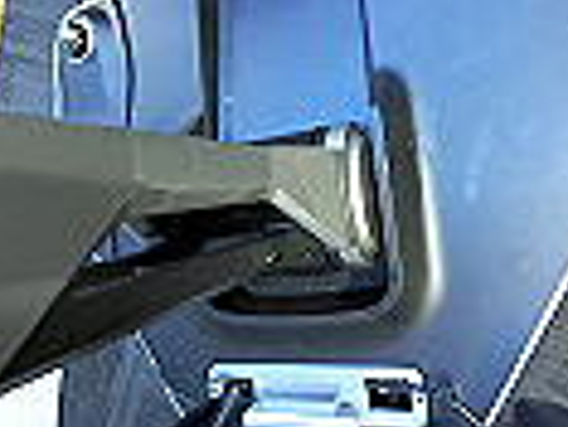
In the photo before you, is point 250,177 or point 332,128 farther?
point 332,128

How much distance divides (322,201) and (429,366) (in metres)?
0.196

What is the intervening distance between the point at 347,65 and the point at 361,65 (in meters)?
0.016

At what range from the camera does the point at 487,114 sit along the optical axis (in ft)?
1.176

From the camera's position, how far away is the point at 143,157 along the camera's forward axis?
155 millimetres

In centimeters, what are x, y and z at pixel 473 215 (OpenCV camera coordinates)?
(16.5, 0.2, 36.1)

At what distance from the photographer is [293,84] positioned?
1.528 feet

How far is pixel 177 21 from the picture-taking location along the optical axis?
0.501 meters

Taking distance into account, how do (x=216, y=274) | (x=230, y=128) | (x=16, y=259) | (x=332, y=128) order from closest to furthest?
(x=16, y=259) < (x=216, y=274) < (x=332, y=128) < (x=230, y=128)

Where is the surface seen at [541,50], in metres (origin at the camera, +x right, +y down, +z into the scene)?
(0.216, -0.136, 0.343)

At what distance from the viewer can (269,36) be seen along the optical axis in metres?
0.486

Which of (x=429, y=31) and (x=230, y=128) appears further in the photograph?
(x=230, y=128)

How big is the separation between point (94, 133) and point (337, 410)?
34.3 centimetres

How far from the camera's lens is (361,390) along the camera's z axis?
397 millimetres

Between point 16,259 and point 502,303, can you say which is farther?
point 502,303

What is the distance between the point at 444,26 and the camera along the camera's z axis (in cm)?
37.6

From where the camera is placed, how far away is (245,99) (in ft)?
1.606

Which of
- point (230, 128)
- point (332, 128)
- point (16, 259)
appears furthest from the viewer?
point (230, 128)

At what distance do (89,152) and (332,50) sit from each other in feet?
1.213

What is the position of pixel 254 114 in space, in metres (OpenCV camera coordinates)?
(-0.032, -0.113, 0.482)

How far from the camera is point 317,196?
0.291 meters

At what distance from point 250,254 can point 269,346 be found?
0.741ft

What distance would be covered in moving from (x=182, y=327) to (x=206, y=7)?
37.1cm
